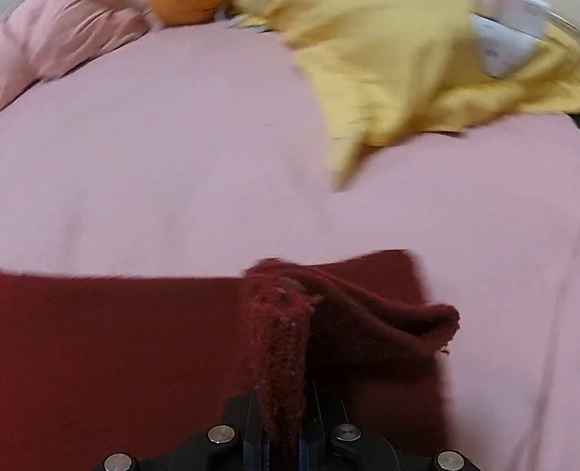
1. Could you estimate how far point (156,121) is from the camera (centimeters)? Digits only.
30.9
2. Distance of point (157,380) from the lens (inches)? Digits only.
5.6
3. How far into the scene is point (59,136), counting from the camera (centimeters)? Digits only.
33.5
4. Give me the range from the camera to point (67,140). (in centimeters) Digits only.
32.1
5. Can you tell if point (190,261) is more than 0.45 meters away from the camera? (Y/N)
N
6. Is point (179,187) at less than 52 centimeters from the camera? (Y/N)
Y
